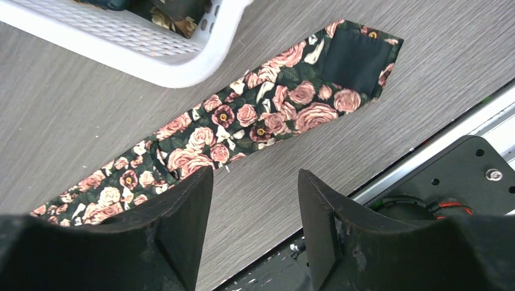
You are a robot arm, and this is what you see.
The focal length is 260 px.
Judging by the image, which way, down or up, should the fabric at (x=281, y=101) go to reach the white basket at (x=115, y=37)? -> up
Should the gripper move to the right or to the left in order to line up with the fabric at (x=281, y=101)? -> right
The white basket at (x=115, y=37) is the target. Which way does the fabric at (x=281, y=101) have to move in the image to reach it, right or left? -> left
